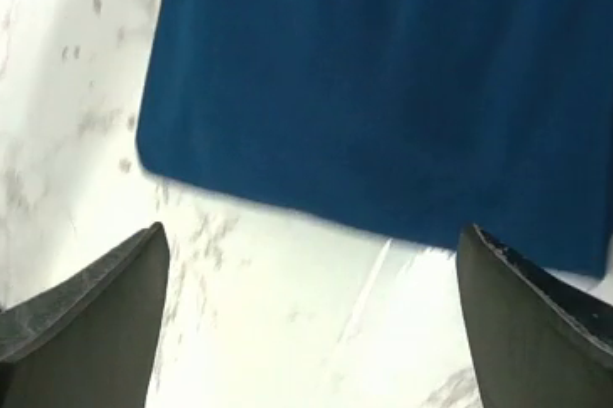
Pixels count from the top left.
The blue cloth at 402,31: how far in front of the fingers, along the direction the hand points? Tell me briefly.

The blue cloth at 402,31: 13.5cm.

Determine if the blue cloth at 402,31 is positioned left of the end effector.

no

